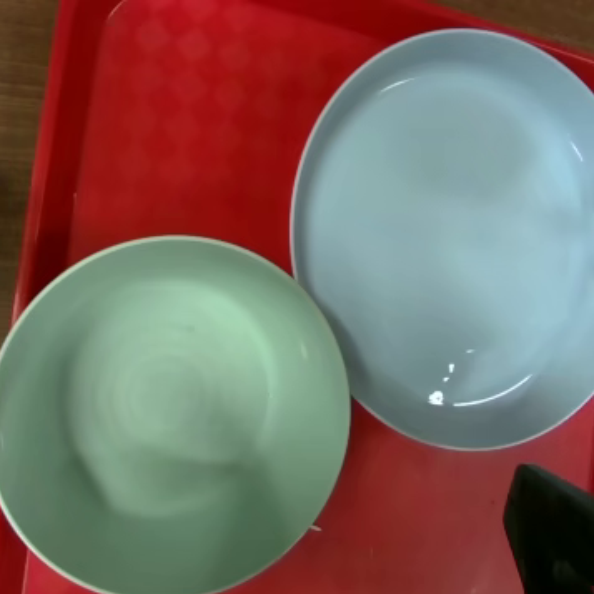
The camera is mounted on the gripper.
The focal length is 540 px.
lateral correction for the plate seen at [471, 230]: right
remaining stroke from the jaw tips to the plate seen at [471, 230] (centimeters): 17.7
